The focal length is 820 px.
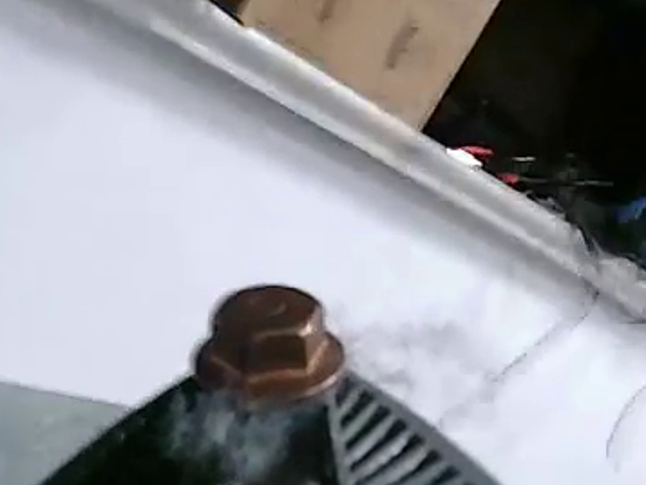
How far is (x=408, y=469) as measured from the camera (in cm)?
9.9

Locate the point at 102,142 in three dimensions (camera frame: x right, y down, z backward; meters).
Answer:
(-0.134, -0.061, -0.491)

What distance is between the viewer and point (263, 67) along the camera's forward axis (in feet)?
1.732

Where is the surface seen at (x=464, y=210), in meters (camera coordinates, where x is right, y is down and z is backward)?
(0.122, -0.027, -0.713)

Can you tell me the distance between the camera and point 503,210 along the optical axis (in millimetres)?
723

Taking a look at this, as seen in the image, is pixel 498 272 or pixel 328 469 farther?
pixel 498 272

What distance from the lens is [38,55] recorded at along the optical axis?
17.66 inches

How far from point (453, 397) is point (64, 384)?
1.348ft

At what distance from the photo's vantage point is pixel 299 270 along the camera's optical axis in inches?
24.86

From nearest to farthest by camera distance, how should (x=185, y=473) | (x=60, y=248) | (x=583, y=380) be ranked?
(x=185, y=473) → (x=60, y=248) → (x=583, y=380)

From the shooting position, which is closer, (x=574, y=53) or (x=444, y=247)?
(x=444, y=247)

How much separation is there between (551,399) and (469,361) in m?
0.159

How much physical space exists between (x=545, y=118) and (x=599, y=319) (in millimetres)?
226

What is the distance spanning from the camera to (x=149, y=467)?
0.332ft

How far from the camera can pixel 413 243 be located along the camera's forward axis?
69.5 centimetres

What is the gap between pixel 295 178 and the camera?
23.35 inches

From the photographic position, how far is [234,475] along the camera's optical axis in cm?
11.5

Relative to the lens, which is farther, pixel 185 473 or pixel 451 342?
pixel 451 342

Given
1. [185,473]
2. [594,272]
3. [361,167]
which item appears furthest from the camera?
[594,272]

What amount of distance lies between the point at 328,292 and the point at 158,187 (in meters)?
0.188

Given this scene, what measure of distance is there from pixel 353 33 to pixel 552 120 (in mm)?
419

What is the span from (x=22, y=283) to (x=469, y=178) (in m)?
0.365

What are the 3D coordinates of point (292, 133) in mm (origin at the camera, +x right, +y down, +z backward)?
(-22, -77, -577)
